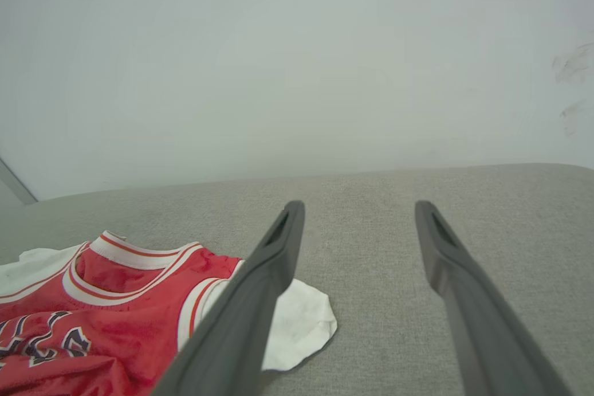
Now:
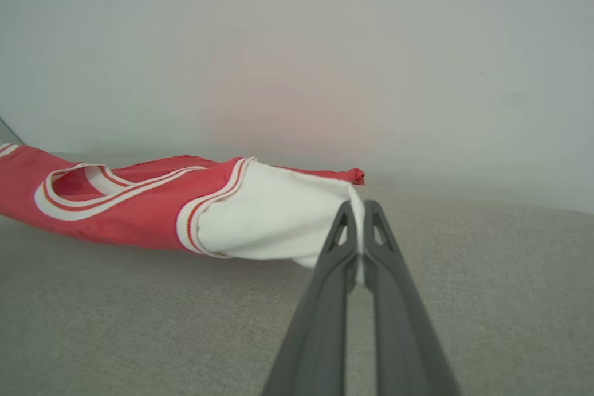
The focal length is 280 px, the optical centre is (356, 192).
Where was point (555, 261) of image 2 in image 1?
[553, 192]
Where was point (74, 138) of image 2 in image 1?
[130, 177]
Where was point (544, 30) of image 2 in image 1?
[510, 44]
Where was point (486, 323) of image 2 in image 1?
[513, 228]
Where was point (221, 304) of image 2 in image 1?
[320, 241]
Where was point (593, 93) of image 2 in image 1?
[556, 85]
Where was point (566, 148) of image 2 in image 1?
[546, 131]
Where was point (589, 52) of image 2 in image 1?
[546, 56]
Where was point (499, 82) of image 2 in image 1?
[484, 86]
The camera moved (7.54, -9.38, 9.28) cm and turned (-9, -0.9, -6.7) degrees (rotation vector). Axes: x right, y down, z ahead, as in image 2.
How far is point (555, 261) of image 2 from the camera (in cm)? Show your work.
Match in image 1: (553, 192)
Lens distortion: small
Corrected for the turn = (553, 192) rotated by (9, 0.9, 6.7) degrees = (562, 171)
Disparity in y = 171 - 261 = -90 px
Pixels from centre = 171 - 192 = -21 px
Depth = (focal length * move down - pixels from centre * move ahead) / disparity = (280 * (-9.38) - (-21) * 9.28) / (-90) = (-2626.4 - (-194.88)) / (-90) = -2431.52 / (-90) = 27.0 cm
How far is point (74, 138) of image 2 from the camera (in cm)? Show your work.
Match in image 1: (130, 177)
Lens distortion: too large to triangulate
Estimated depth ~ 58.7 cm
